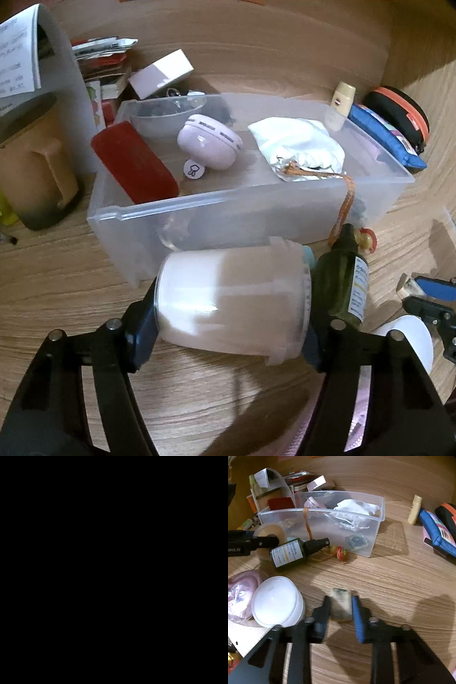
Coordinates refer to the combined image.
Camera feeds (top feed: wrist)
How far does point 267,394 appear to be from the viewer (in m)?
0.102

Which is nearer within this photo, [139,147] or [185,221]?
[185,221]

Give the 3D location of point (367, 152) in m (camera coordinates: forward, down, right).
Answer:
(0.195, -0.084, 0.157)

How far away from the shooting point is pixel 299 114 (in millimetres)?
236

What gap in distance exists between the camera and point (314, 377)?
0.357 ft

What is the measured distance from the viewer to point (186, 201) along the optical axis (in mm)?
93

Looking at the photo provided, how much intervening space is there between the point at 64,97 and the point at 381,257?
349 millimetres

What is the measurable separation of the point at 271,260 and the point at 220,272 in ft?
0.073

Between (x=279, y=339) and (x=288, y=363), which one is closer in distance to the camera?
(x=279, y=339)

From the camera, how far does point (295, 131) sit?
0.204 m

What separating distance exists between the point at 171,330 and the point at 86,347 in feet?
0.127

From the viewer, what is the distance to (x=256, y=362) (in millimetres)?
116

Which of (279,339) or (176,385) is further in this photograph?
(176,385)

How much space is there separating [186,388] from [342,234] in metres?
0.157

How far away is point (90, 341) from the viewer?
0.064 metres

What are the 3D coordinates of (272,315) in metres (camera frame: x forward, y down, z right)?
(0.077, 0.033, 0.017)

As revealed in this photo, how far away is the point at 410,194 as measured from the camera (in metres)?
0.261
